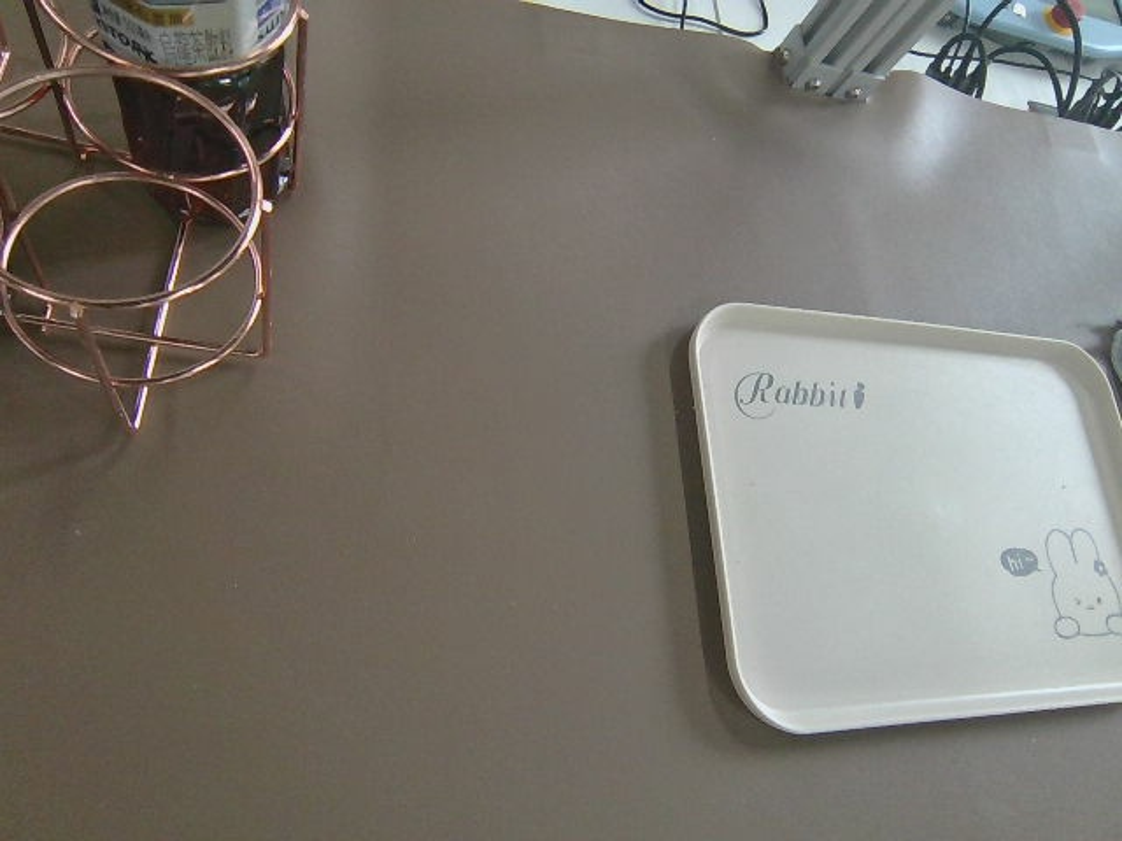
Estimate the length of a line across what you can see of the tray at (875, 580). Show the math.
True span ≈ 22.7 cm
Edge pixels: (901, 321), (901, 724)
Apparent span = 724 − 321 = 403 px
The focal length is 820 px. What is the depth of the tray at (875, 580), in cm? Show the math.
Depth = focal length × true span / apparent span = 820 × 22.7 / 403 = 46.2 cm
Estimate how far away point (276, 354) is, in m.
0.36
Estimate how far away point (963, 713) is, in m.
0.41
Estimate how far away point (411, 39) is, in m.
0.44
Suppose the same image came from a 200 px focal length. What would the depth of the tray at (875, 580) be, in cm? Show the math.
Depth = focal length × true span / apparent span = 200 × 22.7 / 403 = 11.3 cm
